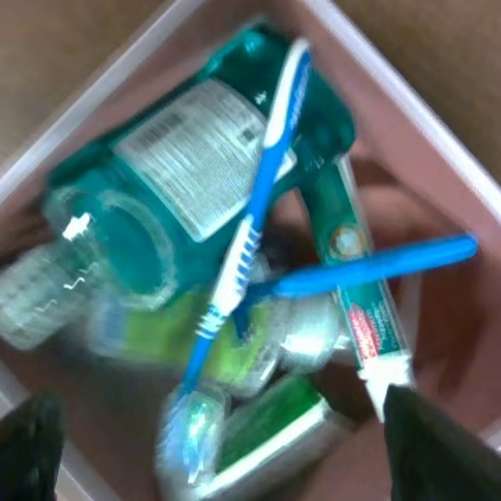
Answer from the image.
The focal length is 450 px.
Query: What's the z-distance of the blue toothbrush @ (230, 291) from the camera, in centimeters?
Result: About 18.5 centimetres.
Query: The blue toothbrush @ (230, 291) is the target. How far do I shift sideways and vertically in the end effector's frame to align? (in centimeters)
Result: 0.7 centimetres right, then 2.2 centimetres down.
